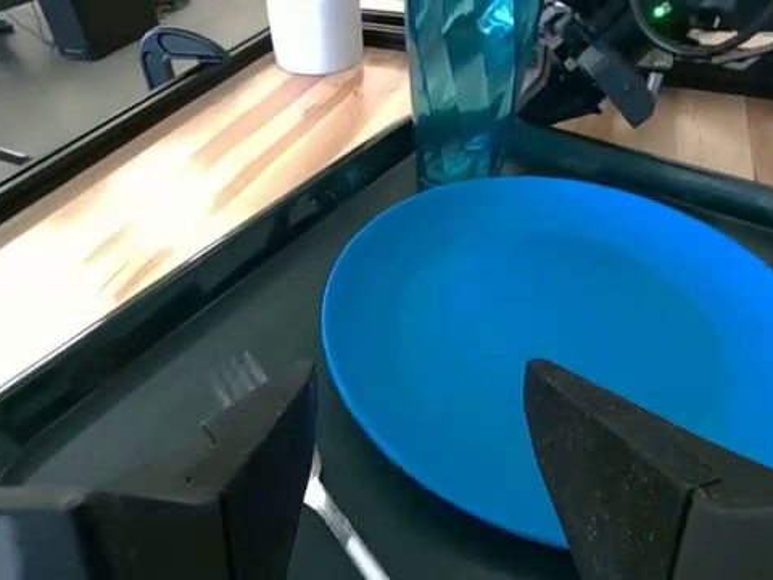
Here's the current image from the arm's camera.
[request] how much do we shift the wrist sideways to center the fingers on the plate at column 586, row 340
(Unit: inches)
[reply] right by 3.9 inches
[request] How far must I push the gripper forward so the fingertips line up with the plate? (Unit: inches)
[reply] about 6.1 inches
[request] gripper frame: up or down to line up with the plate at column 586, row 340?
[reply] down
